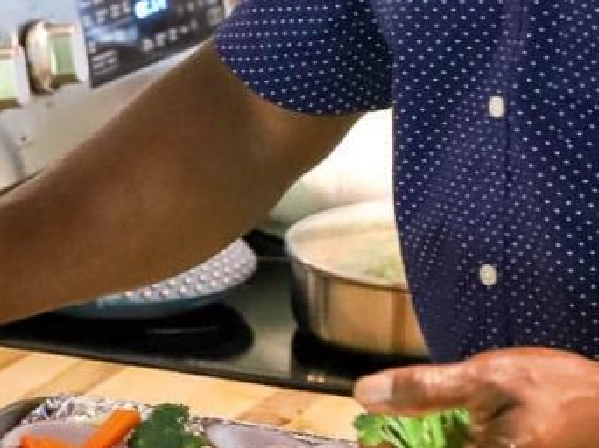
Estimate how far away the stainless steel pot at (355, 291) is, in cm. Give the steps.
Edges: (349, 204), (386, 361)
Real size ~ 11.1 cm
Size in pixels = sqrt((386 - 349)**2 + (361 - 204)**2) = 161 px
Focal length ~ 4340 px
Depth = focal length * real size / size in pixels = 4340 * 11.1 / 161 = 299.2 cm
